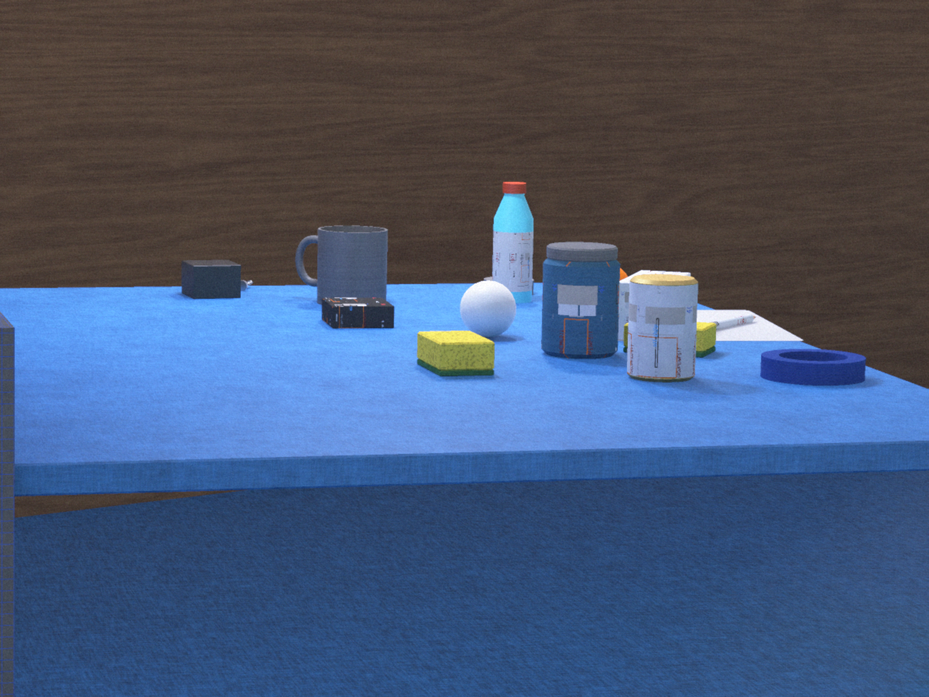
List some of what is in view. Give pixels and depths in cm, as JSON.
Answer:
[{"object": "ball", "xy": [488, 308], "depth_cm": 351.9}]

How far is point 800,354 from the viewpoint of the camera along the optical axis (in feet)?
10.881

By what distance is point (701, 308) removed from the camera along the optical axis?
3.872 metres

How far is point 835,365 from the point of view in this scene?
3.226 meters

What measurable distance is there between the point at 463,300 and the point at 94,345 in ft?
1.454

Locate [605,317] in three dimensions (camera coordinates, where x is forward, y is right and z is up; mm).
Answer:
(3387, 160, 35)

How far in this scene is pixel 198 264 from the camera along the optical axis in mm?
3865

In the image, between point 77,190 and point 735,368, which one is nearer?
point 735,368

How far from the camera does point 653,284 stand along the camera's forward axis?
10.530 feet

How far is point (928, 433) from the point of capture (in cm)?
293.1

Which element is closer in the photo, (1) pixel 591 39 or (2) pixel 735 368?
(2) pixel 735 368

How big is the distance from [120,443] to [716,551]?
3.881 m

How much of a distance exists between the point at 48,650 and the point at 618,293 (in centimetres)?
239.7

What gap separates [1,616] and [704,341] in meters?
1.050

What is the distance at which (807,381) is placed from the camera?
127.06 inches

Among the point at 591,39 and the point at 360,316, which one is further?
the point at 591,39

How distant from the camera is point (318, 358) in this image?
10.996 ft

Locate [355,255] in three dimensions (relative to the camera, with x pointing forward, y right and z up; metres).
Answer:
(3.795, -0.138, 0.118)
